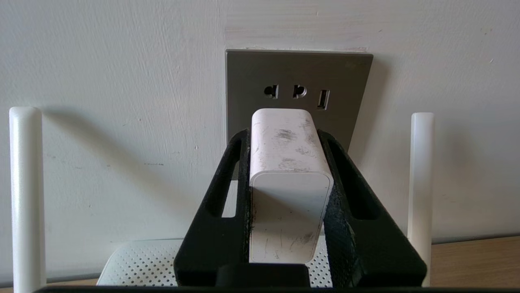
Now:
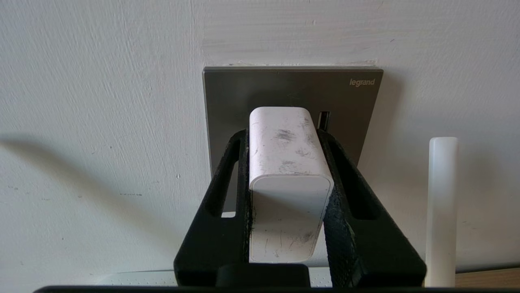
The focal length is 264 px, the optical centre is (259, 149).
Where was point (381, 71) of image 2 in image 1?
[371, 56]
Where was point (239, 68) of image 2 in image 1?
[255, 51]
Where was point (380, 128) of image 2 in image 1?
[370, 107]
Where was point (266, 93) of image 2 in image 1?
[277, 72]
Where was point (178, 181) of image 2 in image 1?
[196, 152]
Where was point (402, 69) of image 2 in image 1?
[389, 55]
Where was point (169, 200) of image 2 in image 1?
[187, 170]
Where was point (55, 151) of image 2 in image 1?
[92, 122]
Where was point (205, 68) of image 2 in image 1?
[227, 50]
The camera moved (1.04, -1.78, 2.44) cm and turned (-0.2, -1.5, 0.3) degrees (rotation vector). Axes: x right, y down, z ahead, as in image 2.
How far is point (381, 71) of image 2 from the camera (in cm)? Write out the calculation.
Same point in image 1: (371, 56)
Lens distortion: small
Without the rotation = (371, 56) rotated by (0.2, 1.5, -0.3) degrees = (379, 53)
Disparity in y = 53 - 71 = -18 px
Pixels from centre = 53 - 149 = -96 px
Depth = (focal length · move down - pixels from centre · move ahead) / disparity = (264 · (-1.78) - (-96) · 2.44) / (-18) = (-469.92 - (-234.24)) / (-18) = -235.68 / (-18) = 13.1 cm
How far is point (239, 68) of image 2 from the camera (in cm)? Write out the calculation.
Same point in image 1: (255, 51)
Lens distortion: small
Without the rotation = (255, 51) rotated by (0.2, 1.5, -0.3) degrees = (261, 50)
Disparity in x = 261 - 239 = 22 px
Pixels from centre = 261 - 259 = 2 px
Depth = (focal length · move right - pixels from centre · move ahead) / disparity = (264 · 1.04 - 2 · 2.44) / 22 = (274.56 - 4.88) / 22 = 269.68 / 22 = 12.3 cm
